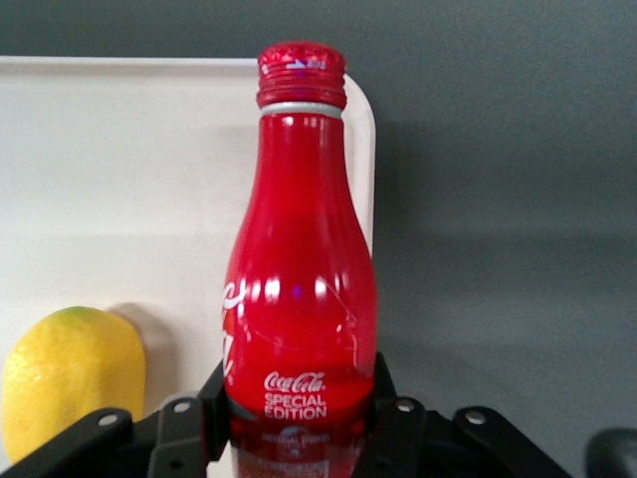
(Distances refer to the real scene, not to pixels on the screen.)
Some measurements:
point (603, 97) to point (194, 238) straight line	21.9 centimeters
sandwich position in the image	sandwich not visible
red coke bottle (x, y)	(299, 288)
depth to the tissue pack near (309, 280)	no tissue pack in this image
